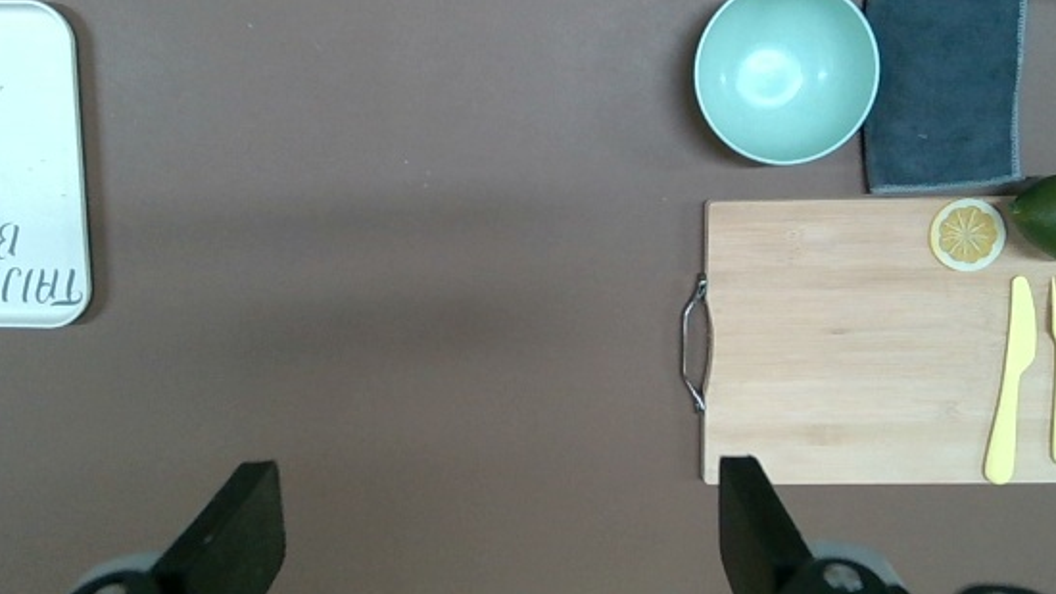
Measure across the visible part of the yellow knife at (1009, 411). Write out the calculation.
Physical span ≈ 16.5 cm
Edge pixels: (998, 483), (1029, 286)
Span in pixels = √((1029 - 998)² + (483 - 286)²) = 199 px
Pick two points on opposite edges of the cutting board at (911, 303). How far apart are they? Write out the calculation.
Physical span ≈ 23.6 cm
Edge pixels: (911, 198), (911, 483)
Span in pixels = 483 - 198 = 285 px
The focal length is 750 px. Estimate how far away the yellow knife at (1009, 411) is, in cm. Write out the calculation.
Depth = focal length · physical span / span in pixels = 750 · 16.5 / 199 = 62.2 cm
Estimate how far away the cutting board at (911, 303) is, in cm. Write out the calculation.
Depth = focal length · physical span / span in pixels = 750 · 23.6 / 285 = 62.1 cm
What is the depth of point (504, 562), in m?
0.632
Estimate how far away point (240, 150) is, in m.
0.599
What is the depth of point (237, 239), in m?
0.607
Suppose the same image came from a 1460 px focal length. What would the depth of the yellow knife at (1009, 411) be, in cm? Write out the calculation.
Depth = focal length · physical span / span in pixels = 1460 · 16.5 / 199 = 121.1 cm
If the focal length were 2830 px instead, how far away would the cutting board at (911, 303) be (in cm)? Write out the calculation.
Depth = focal length · physical span / span in pixels = 2830 · 23.6 / 285 = 234.3 cm
